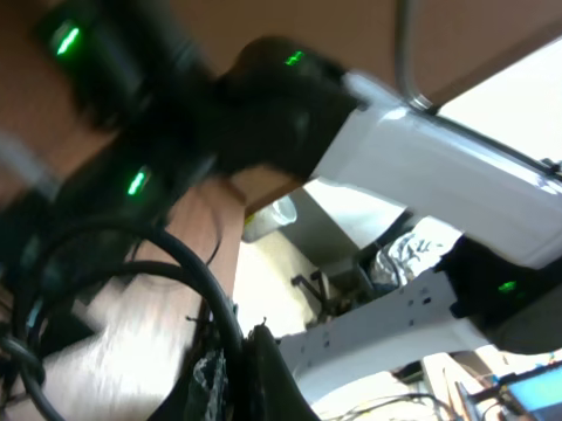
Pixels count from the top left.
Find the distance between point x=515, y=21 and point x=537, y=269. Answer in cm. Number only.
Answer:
58.9
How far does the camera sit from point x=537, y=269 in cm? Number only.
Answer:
28.2
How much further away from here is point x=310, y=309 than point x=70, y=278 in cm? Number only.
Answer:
255.4
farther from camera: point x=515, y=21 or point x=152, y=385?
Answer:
point x=515, y=21
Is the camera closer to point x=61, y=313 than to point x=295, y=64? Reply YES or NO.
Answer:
YES
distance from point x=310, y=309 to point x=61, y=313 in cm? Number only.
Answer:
265.7
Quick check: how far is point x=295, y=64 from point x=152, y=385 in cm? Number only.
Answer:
42.3
